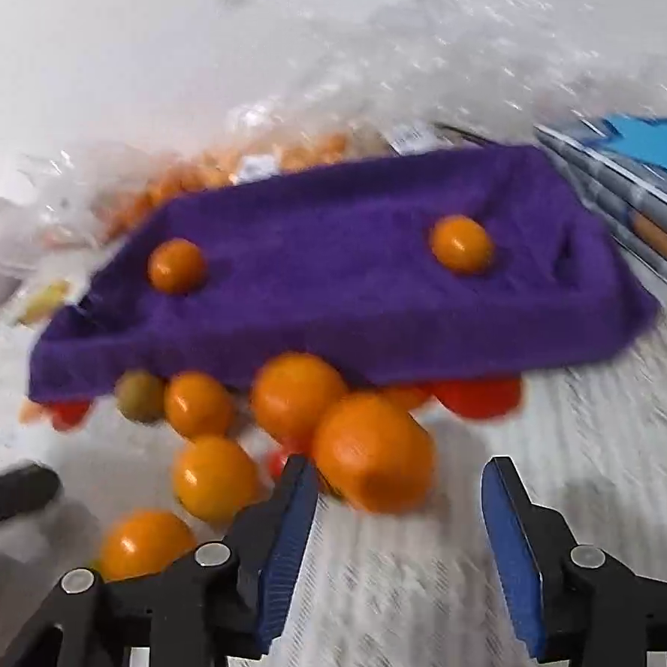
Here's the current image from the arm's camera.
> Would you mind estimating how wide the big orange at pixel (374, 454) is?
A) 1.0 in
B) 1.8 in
B
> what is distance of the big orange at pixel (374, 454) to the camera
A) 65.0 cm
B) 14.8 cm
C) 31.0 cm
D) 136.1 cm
B
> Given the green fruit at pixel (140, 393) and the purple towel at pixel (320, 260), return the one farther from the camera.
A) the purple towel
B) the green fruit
A
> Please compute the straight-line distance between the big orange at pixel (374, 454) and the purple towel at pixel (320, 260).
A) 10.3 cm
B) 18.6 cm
B
